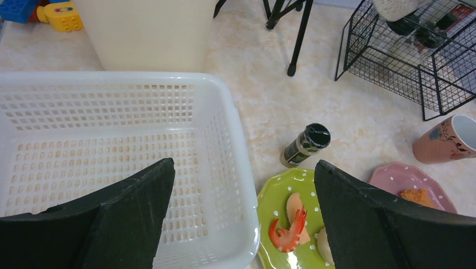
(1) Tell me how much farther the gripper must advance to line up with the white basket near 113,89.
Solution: About 0.18 m.
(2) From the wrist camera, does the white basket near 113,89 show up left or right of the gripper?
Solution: Left.
